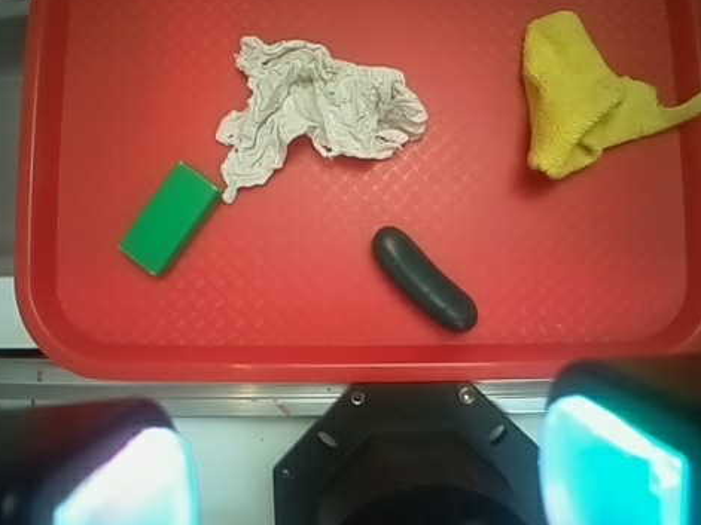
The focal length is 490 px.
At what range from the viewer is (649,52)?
0.949ft

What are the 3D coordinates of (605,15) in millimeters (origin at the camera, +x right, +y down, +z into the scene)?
(159, -155, 290)

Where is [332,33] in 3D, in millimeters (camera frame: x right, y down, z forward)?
(-11, -137, 291)

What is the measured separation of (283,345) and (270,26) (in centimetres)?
19.0

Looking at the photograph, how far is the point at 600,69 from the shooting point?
27.4cm

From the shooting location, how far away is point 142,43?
294mm

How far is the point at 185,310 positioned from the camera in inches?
11.24

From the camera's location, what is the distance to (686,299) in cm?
28.1

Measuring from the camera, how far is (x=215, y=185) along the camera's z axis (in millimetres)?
283

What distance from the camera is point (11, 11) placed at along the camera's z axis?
0.310m

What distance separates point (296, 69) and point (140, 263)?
141 millimetres

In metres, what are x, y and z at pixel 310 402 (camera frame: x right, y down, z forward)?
(-0.023, 0.080, 0.281)

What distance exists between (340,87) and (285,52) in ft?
0.140

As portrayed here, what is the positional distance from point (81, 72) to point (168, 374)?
19.0cm

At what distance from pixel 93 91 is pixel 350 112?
159 millimetres

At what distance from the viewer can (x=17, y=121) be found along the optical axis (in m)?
0.306

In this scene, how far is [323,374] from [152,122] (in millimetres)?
178

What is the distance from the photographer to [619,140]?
27.7 cm
